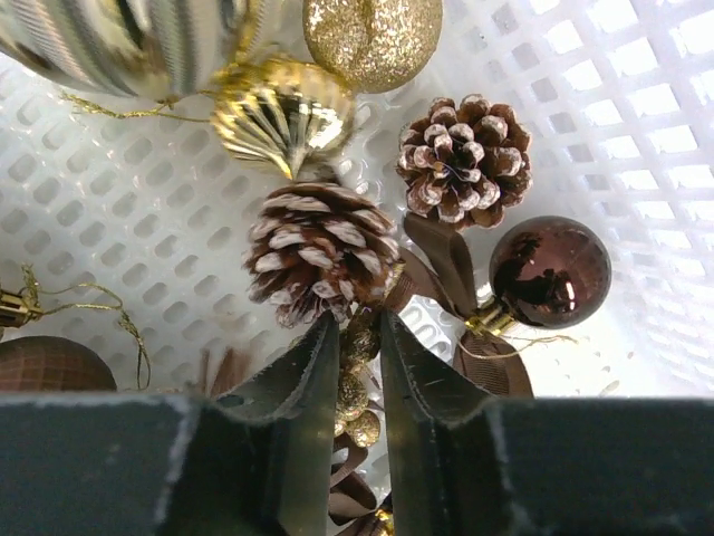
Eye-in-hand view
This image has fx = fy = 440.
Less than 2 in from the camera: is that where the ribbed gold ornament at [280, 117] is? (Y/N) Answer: N
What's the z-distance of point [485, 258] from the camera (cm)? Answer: 15.9 cm
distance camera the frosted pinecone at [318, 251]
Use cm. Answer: 11.2 cm
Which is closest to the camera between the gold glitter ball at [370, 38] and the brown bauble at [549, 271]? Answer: the gold glitter ball
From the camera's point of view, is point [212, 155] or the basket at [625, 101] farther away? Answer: point [212, 155]
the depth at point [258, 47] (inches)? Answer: 4.0 in
